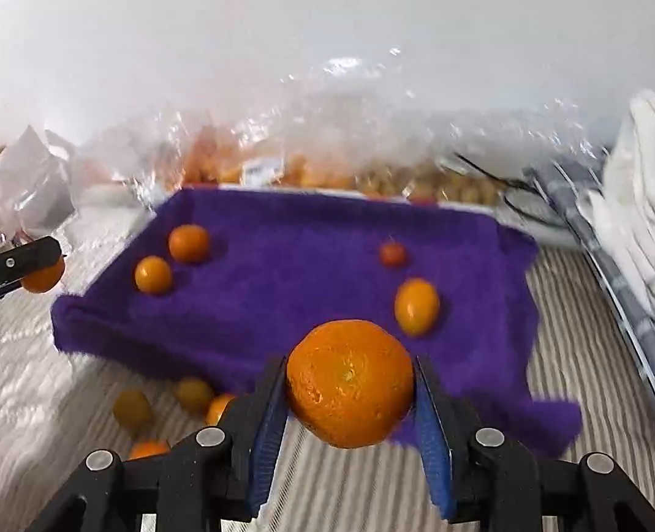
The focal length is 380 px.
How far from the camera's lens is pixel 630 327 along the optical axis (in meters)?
0.216

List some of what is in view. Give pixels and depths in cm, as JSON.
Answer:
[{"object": "purple towel", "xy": [293, 294], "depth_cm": 31.1}, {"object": "mandarin", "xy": [350, 382], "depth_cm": 10.0}]

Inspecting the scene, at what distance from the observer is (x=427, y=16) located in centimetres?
37.6

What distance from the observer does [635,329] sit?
0.684 ft

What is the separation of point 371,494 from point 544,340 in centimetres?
17.6

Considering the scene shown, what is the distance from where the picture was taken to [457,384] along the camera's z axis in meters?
0.211

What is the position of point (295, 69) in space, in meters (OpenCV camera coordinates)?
(-0.045, -0.261, 0.452)

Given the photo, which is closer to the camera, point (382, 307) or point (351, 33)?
point (382, 307)

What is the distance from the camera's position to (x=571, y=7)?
311mm

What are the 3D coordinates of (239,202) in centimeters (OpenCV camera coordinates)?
(-9.4, -6.8, 39.3)

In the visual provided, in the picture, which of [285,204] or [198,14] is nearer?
[285,204]

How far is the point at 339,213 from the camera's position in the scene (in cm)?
36.9

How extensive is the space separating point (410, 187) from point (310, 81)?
0.596 feet

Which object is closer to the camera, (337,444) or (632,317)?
(337,444)

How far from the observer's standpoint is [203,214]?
0.400 metres

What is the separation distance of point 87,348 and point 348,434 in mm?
274

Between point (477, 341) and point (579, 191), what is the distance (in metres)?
0.207

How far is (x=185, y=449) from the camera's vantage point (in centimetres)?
7.2
